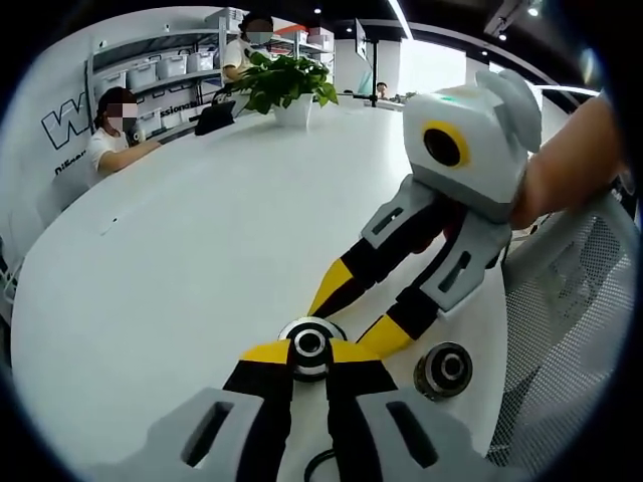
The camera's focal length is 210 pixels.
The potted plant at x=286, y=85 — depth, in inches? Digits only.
20.9

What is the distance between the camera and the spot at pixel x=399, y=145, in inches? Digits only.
20.9

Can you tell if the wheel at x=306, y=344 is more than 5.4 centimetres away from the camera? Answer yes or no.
yes

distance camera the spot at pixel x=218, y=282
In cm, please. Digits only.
18.1

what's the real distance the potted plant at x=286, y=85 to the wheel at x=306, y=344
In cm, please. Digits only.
70.7

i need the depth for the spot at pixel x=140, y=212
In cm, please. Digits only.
28.9

